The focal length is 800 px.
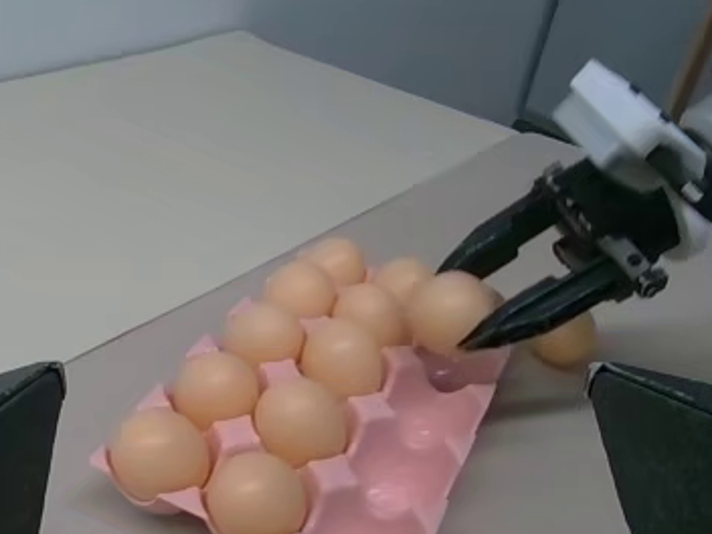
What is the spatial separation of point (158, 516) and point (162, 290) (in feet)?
0.561

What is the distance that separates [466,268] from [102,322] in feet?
0.636

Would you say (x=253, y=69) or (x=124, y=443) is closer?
(x=124, y=443)

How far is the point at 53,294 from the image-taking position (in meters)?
0.425

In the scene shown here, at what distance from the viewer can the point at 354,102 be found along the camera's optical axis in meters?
0.817

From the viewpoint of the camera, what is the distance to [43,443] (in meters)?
0.089

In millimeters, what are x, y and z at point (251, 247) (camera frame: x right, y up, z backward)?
(-69, 12, -521)

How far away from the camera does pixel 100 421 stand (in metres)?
0.354

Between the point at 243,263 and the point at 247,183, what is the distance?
11.8 centimetres

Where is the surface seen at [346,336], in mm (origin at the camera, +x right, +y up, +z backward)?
(-5, -33, -371)

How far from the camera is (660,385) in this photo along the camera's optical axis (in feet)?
0.303

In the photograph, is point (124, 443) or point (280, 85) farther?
point (280, 85)

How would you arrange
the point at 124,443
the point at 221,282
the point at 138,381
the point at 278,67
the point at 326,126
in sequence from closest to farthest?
the point at 124,443, the point at 138,381, the point at 221,282, the point at 326,126, the point at 278,67

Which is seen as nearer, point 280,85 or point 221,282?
point 221,282

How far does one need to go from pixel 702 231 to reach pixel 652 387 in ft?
0.973

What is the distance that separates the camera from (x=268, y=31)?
3.276 feet

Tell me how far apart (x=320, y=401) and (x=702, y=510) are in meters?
0.253

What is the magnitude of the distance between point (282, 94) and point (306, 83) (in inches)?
1.86

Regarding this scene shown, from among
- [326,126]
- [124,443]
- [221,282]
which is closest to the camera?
[124,443]

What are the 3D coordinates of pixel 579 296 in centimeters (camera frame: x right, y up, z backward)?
(10.0, -1.4, -37.9)

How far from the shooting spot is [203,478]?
30.2 centimetres

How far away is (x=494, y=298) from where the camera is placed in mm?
396

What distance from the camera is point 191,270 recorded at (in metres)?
0.479
